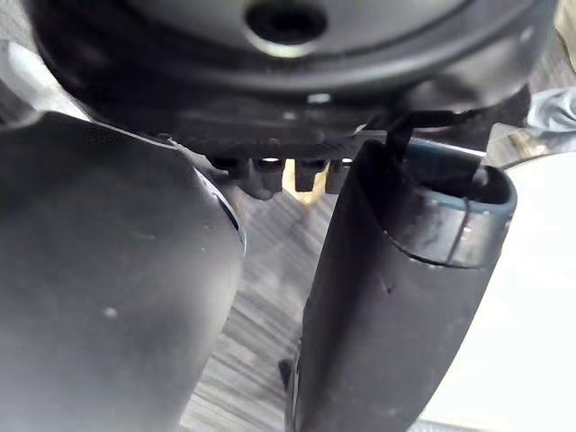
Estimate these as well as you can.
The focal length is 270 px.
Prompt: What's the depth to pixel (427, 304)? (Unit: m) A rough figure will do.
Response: roughly 0.05 metres

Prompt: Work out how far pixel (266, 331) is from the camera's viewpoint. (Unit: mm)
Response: roughly 710 millimetres

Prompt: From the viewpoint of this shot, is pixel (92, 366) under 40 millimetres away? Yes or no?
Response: no

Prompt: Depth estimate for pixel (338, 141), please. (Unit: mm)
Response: roughly 67 millimetres

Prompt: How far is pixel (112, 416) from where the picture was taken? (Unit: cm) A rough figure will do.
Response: roughly 8 centimetres

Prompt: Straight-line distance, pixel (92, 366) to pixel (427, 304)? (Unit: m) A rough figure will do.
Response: roughly 0.09 metres

